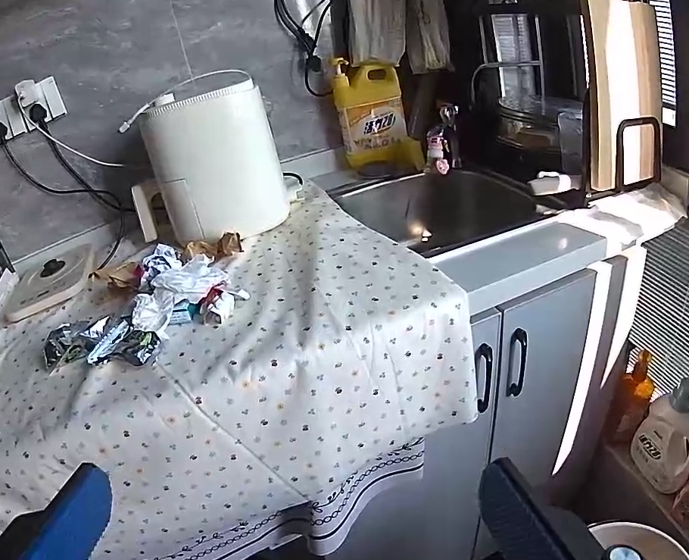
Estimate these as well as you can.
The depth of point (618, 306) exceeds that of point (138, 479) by 24.7 centimetres.
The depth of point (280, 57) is 88.7 centimetres.
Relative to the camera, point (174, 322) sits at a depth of 56.9 centimetres.
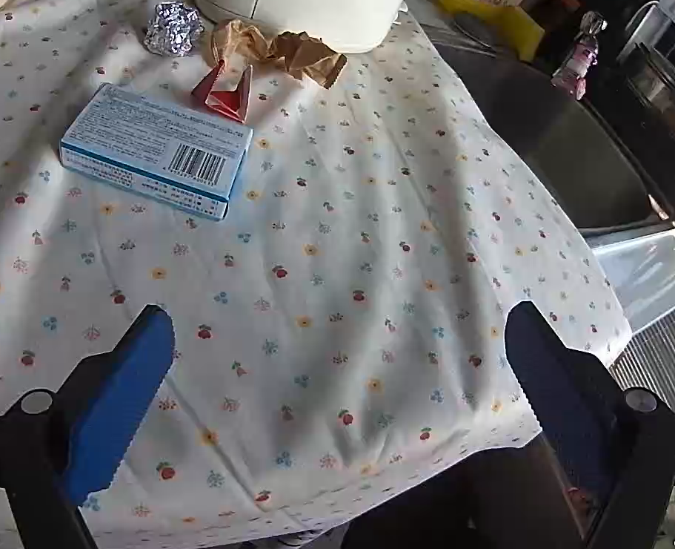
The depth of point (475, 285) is 28.3 centimetres.
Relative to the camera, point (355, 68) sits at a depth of 39.6 centimetres.
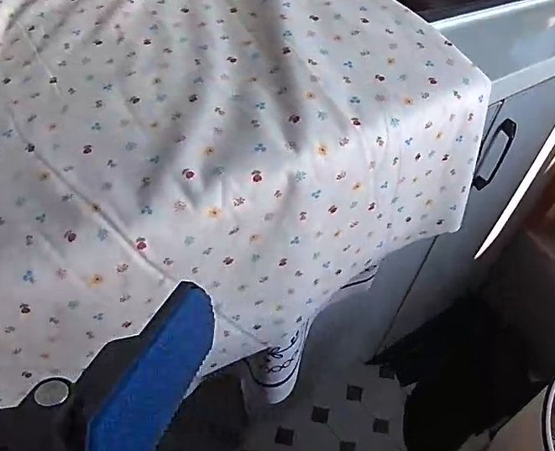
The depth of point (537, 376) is 117.0 centimetres.
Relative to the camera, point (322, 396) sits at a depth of 116.6 centimetres.
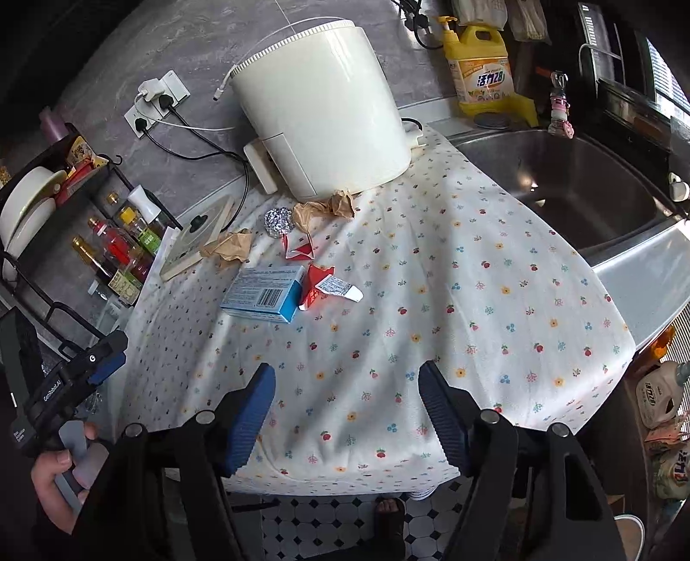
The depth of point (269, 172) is 43.0 centimetres.
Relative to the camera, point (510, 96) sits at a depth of 35.2 centimetres.
